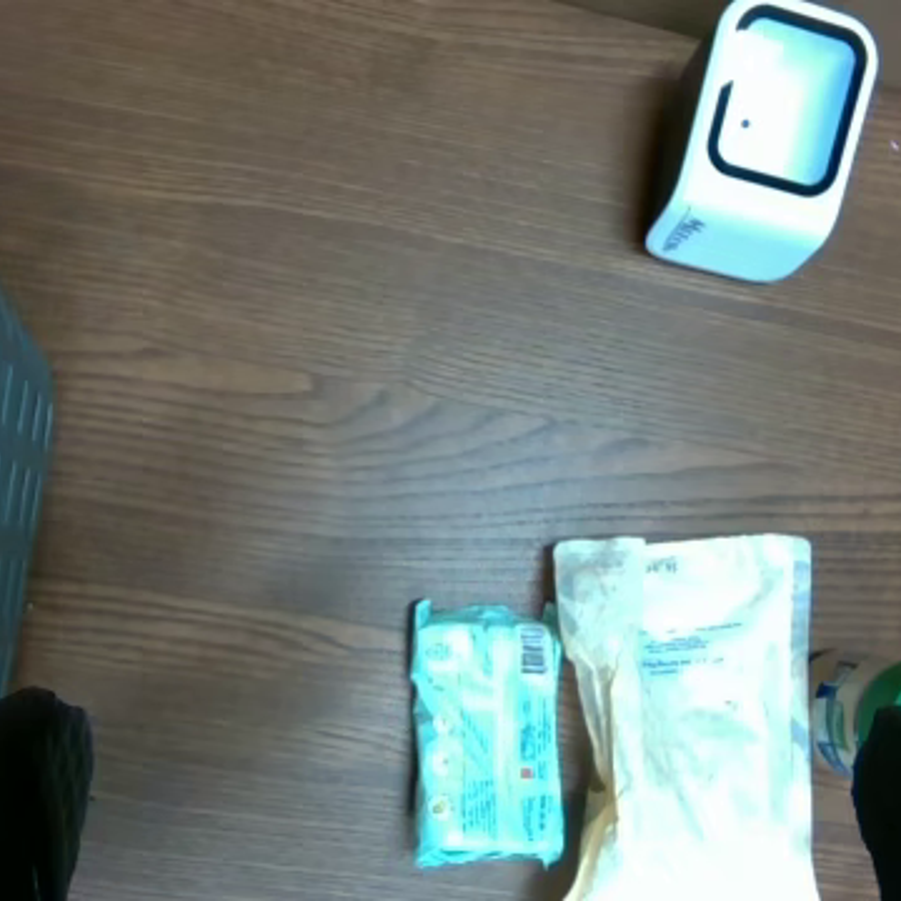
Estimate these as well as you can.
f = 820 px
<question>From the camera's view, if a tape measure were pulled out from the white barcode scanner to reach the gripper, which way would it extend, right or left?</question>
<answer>Left</answer>
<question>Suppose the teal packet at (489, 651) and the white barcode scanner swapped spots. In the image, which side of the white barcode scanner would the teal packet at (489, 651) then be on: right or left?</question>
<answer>Right</answer>
